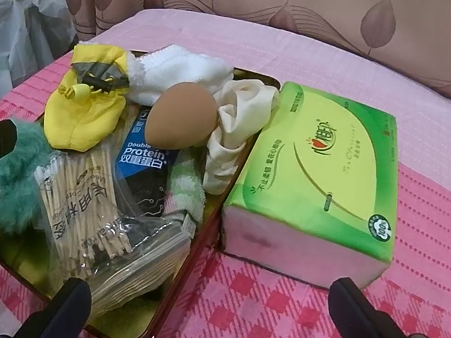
Which edge of the image, right or left, should be trimmed inward to remove the beige round ball while keeping the yellow pouch?
right
Which way, right or left, should the view swing so the shot moves off the yellow pouch and onto the beige round ball?
right
